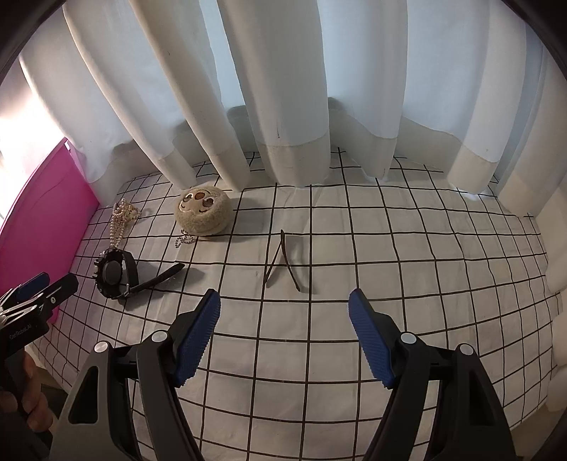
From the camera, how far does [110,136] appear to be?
11.62 inches

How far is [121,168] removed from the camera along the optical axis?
35.2 centimetres

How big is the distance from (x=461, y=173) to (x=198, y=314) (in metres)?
0.353

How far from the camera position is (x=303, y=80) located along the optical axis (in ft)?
0.543

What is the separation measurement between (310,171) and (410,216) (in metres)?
0.136

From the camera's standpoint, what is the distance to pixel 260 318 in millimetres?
197

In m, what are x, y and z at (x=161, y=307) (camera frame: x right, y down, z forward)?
(-0.140, 0.075, 0.212)

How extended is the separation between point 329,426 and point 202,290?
18.6cm

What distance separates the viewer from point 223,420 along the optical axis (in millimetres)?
144

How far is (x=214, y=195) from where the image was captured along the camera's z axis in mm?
242

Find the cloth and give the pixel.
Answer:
(408, 284)

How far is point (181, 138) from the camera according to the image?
313 millimetres

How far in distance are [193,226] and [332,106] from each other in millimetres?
247

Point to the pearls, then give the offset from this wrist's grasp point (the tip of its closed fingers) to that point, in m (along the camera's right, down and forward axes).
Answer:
(122, 218), offset (-0.266, -0.073, 0.155)

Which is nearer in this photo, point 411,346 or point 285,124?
point 411,346

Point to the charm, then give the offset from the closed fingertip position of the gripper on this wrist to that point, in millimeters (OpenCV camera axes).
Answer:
(203,213), offset (-91, -67, 100)

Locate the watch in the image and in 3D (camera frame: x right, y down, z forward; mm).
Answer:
(115,275), at (-226, 46, 225)

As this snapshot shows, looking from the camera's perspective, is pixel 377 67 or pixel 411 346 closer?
pixel 411 346

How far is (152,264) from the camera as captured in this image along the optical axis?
24.7 cm

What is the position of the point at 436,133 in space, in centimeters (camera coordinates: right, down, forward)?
(21.6, -15.4, 22.8)
